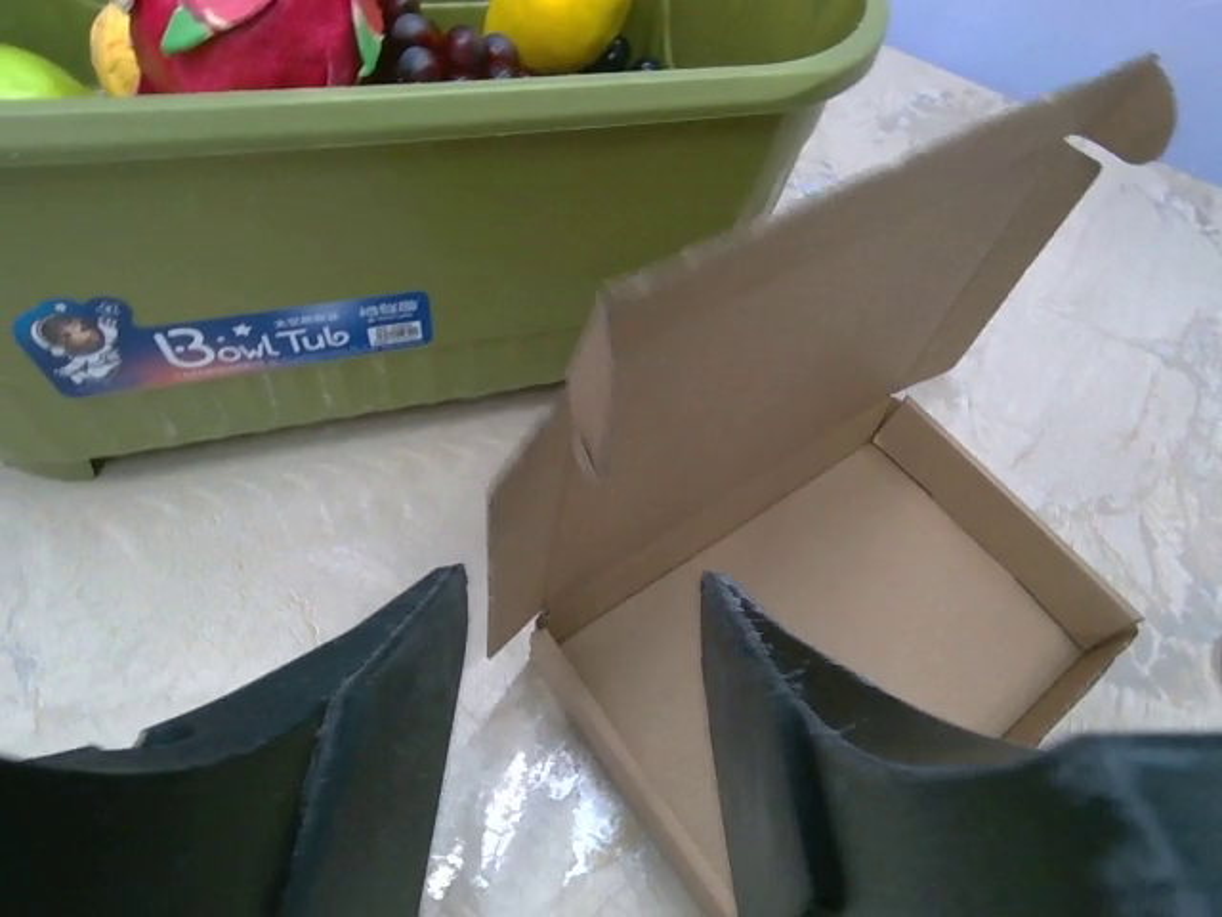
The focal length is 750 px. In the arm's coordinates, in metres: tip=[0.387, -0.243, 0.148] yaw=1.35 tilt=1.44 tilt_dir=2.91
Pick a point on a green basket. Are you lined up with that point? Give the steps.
Green basket: pixel (489, 199)
Spot straight below the gripper: (557, 756)
Offset right in the picture ≈ -0.031 m
Offset up in the picture ≈ 0.127 m
Picture right, in the arm's axes = (cos(yaw), sin(yaw)) = (cos(1.35), sin(1.35)) = (0.219, 0.976)
Picture up, in the arm's axes = (-sin(yaw), cos(yaw)) = (-0.976, 0.219)
Move = offset right * picture right + offset up * picture up = -0.031 * (0.219, 0.976) + 0.127 * (-0.976, 0.219) = (-0.131, -0.002) m
New position = tip + move = (0.387, -0.243) + (-0.131, -0.002) = (0.256, -0.245) m
Distance to move = sqrt((-0.131)^2 + (-0.002)^2) = 0.131 m
Lined up (within 0.02 m)? 0.131 >= 0.02, so no
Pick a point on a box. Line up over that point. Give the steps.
Box: pixel (732, 434)
Spot straight below the gripper: (557, 756)
Offset right in the picture ≈ 0.049 m
Offset up in the picture ≈ 0.078 m
Picture right, in the arm's axes = (cos(yaw), sin(yaw)) = (cos(1.35), sin(1.35)) = (0.219, 0.976)
Picture up, in the arm's axes = (-sin(yaw), cos(yaw)) = (-0.976, 0.219)
Move = offset right * picture right + offset up * picture up = 0.049 * (0.219, 0.976) + 0.078 * (-0.976, 0.219) = (-0.065, 0.065) m
New position = tip + move = (0.387, -0.243) + (-0.065, 0.065) = (0.322, -0.178) m
Distance to move = sqrt((-0.065)^2 + 0.065^2) = 0.092 m
Lined up to begin with (within 0.02 m)? 0.092 >= 0.02, so no
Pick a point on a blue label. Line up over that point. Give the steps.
Blue label: pixel (90, 348)
Spot straight below the gripper: (557, 756)
Offset right in the picture ≈ -0.150 m
Offset up in the picture ≈ 0.093 m
Picture right, in the arm's axes = (cos(yaw), sin(yaw)) = (cos(1.35), sin(1.35)) = (0.219, 0.976)
Picture up, in the arm's axes = (-sin(yaw), cos(yaw)) = (-0.976, 0.219)
Move = offset right * picture right + offset up * picture up = -0.150 * (0.219, 0.976) + 0.093 * (-0.976, 0.219) = (-0.124, -0.126) m
New position = tip + move = (0.387, -0.243) + (-0.124, -0.126) = (0.263, -0.369) m
Distance to move = sqrt((-0.124)^2 + (-0.126)^2) = 0.177 m
Lined up to begin with (within 0.02 m)? 0.177 >= 0.02, so no
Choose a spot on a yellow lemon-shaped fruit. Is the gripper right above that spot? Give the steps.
Yellow lemon-shaped fruit: pixel (558, 37)
Spot straight below the gripper: (557, 756)
Offset right in the picture ≈ -0.018 m
Offset up in the picture ≈ 0.326 m
Picture right, in the arm's axes = (cos(yaw), sin(yaw)) = (cos(1.35), sin(1.35)) = (0.219, 0.976)
Picture up, in the arm's axes = (-sin(yaw), cos(yaw)) = (-0.976, 0.219)
Move = offset right * picture right + offset up * picture up = -0.018 * (0.219, 0.976) + 0.326 * (-0.976, 0.219) = (-0.322, 0.054) m
New position = tip + move = (0.387, -0.243) + (-0.322, 0.054) = (0.065, -0.189) m
Distance to move = sqrt((-0.322)^2 + 0.054^2) = 0.326 m
Lined up (within 0.02 m)? 0.326 >= 0.02, so no
